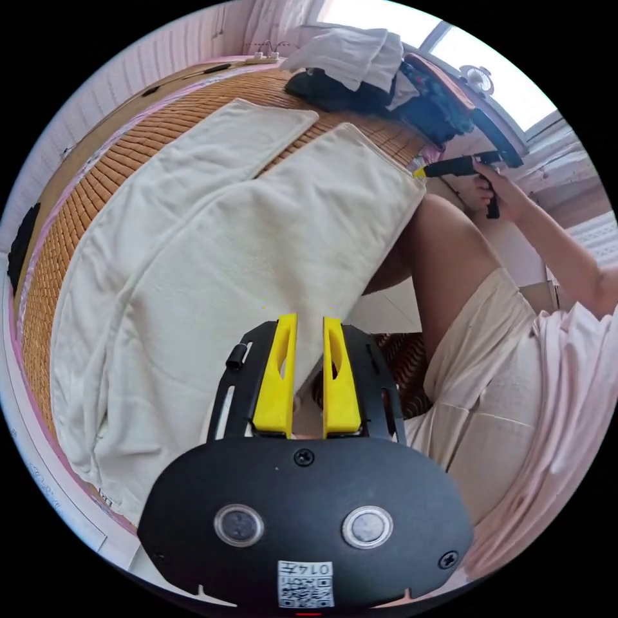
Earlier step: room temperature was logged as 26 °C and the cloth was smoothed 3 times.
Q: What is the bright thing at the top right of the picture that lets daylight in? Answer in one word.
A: Window
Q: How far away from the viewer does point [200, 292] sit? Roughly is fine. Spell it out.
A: Eighteen centimetres
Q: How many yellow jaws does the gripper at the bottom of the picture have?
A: Two yellow jaws
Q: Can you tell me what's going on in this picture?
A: A person in light-coloured clothes sits by a bed with a woven mat and a large cream-white cloth item spread on it, holding a black tool with a yellow tip, while a black gripper with yellow jaws is in the foreground.
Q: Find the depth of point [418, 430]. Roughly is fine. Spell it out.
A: Twenty centimetres
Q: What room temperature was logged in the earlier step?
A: The room temperature was logged as 26 °C.
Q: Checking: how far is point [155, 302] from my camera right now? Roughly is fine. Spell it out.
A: Sixteen centimetres
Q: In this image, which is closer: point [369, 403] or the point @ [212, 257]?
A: Point [369, 403]
